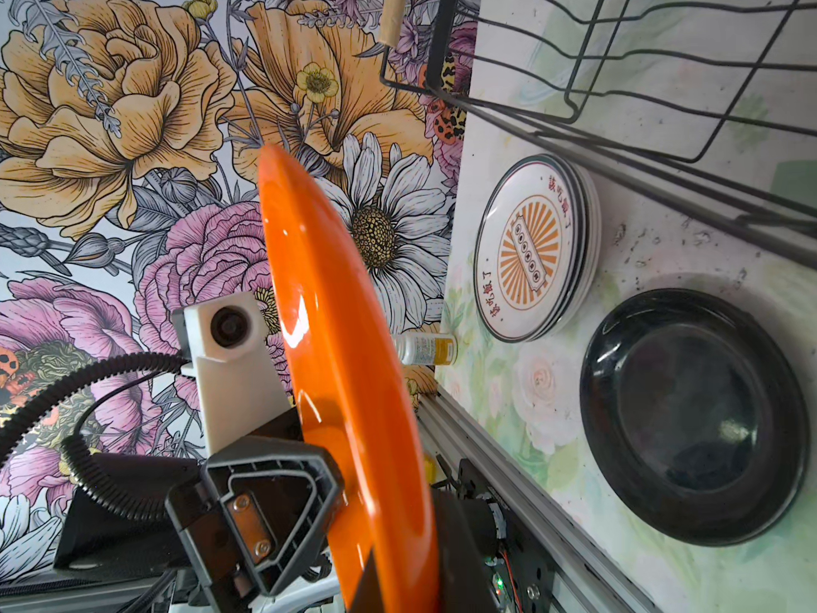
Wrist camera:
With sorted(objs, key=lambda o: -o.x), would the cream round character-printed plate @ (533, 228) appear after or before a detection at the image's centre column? before
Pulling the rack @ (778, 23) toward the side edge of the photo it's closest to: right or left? right
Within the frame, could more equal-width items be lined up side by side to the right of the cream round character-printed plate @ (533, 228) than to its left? no
